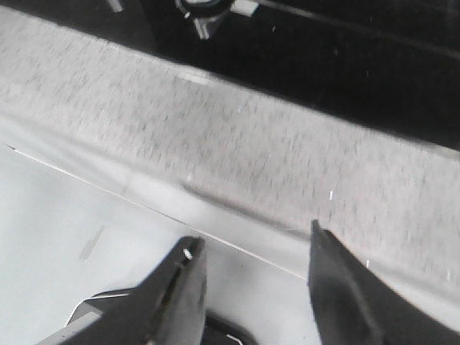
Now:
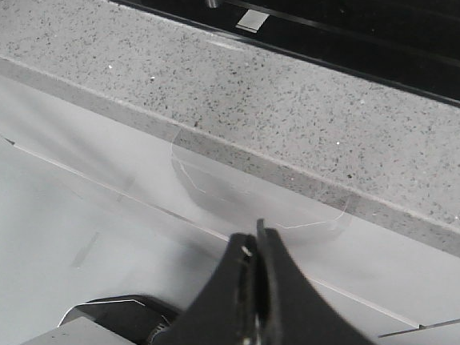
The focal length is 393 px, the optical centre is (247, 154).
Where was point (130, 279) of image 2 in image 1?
[136, 272]
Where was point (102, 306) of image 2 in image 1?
[111, 300]
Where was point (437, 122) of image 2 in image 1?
[431, 172]
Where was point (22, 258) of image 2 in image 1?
[30, 252]
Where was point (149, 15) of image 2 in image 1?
[138, 55]
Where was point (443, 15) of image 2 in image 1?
[440, 54]
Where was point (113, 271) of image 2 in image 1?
[119, 264]
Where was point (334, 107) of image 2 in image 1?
[328, 156]
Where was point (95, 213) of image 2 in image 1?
[100, 207]
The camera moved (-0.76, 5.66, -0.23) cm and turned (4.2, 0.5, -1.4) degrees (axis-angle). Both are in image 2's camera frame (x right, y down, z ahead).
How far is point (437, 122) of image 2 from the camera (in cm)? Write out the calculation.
In image 1: (431, 172)
Lens distortion: small
Without the rotation = (431, 172) rotated by (-4.2, -0.5, 1.4) degrees = (427, 205)
Shift in y = 205 - 122 = 83 px
Pixels from centre = 205 - 154 = 51 px
Depth = (focal length · move down - pixels from centre · move ahead) / shift = (393 · 5.66 - 51 · (-0.23)) / 83 = (2224.38 - (-11.73)) / 83 = 2236.11 / 83 = 26.9 cm
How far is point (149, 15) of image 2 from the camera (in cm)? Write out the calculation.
In image 1: (138, 55)
Lens distortion: small
Without the rotation = (138, 55) rotated by (-4.2, -0.5, 1.4) degrees = (138, 82)
Shift in y = 82 - 15 = 67 px
Pixels from centre = 82 - 154 = -72 px
Depth = (focal length · move down - pixels from centre · move ahead) / shift = (393 · 5.66 - (-72) · (-0.23)) / 67 = (2224.38 - 16.56) / 67 = 2207.82 / 67 = 33.0 cm
